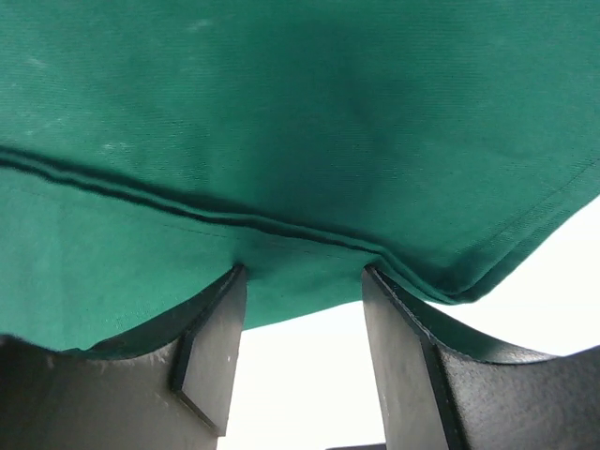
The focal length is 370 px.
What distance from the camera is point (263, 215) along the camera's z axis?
140 mm

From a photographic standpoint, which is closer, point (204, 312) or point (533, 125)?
point (204, 312)

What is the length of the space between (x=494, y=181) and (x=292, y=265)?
3.25 inches

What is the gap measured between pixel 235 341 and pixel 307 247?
0.04 m

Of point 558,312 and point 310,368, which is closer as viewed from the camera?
point 558,312

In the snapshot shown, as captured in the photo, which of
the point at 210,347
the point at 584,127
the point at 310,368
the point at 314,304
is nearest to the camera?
the point at 210,347

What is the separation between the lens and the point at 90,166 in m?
0.13

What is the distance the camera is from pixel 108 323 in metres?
0.18

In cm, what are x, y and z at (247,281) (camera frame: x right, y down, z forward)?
(-2.4, 2.0, 14.9)

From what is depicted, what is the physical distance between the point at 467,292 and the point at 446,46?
10.3cm

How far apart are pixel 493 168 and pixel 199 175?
0.340ft

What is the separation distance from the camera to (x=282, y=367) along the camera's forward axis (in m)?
0.23

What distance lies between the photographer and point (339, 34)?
99 millimetres

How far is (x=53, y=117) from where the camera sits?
0.12 metres

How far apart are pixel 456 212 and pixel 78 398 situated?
13.0 centimetres

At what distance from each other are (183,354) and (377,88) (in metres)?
0.09

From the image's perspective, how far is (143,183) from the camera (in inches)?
5.19

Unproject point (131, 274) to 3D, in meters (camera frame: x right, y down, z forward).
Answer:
(-0.076, 0.019, 0.158)

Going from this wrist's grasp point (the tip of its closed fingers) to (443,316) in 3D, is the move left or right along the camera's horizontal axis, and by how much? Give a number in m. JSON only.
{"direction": "right", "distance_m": 0.036}

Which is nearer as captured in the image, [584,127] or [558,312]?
[584,127]

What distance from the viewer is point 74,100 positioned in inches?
4.39

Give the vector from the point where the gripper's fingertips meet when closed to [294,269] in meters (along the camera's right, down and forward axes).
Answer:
(-0.004, -0.002, 0.004)

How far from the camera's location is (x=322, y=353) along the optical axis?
21.5 centimetres

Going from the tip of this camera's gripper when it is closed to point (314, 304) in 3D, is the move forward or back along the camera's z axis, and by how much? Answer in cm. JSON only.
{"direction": "forward", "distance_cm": 2.3}

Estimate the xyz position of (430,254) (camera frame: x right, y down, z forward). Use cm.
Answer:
(5.0, 1.0, 15.0)

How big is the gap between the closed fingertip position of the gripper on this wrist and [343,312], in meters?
0.04

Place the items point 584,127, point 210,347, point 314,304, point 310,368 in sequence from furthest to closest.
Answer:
point 310,368
point 314,304
point 584,127
point 210,347
